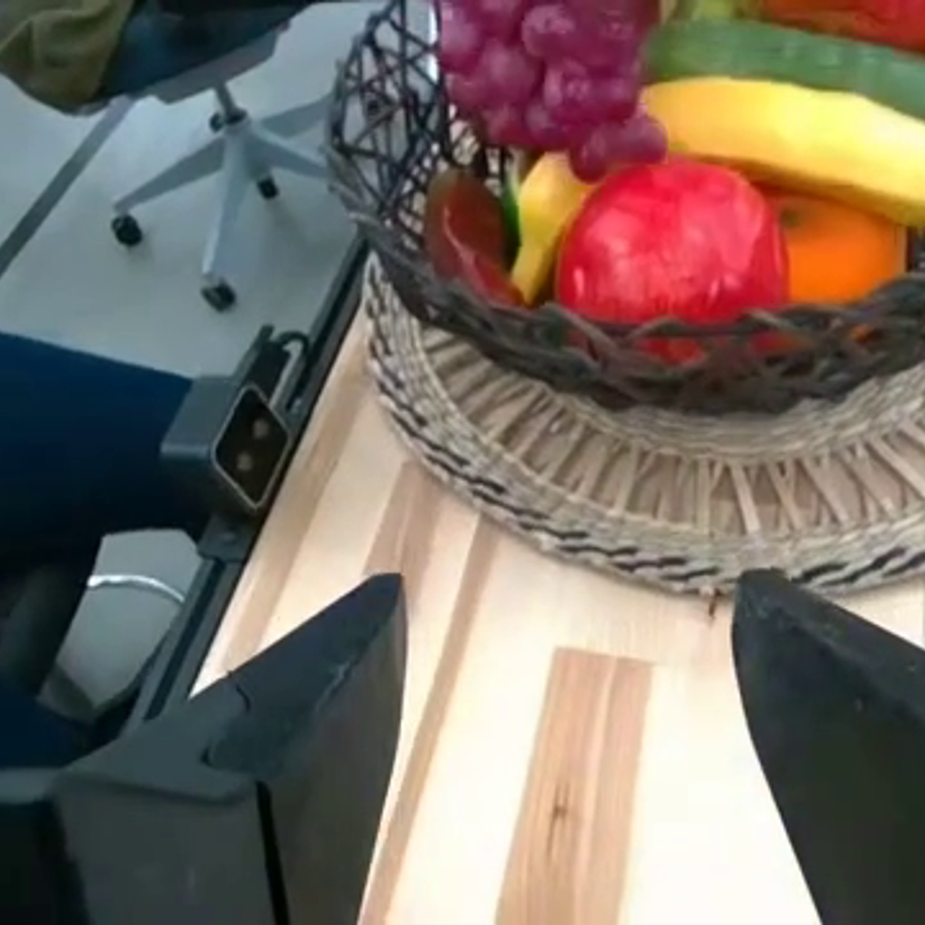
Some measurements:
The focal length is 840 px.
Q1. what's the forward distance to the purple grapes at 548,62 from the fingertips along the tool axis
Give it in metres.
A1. 0.213 metres

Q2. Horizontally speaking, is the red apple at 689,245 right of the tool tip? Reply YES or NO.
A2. YES

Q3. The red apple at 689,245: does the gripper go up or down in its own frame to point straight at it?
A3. up

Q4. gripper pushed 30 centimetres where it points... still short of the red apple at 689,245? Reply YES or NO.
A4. NO

